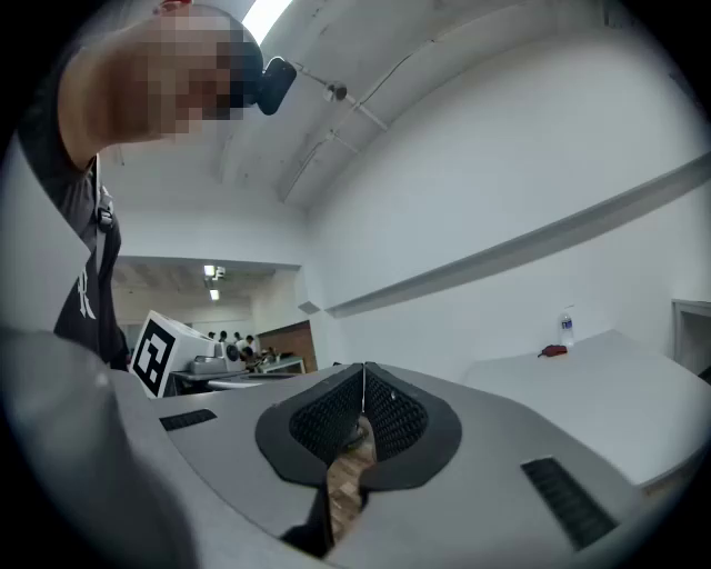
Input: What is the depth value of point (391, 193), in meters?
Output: 1.239 m.
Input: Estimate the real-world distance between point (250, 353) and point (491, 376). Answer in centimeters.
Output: 346.0 cm or so.
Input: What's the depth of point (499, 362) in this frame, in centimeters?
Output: I'd estimate 75.1 cm.
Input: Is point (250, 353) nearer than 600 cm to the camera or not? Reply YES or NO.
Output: YES.
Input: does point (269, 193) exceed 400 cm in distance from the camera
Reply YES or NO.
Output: NO.
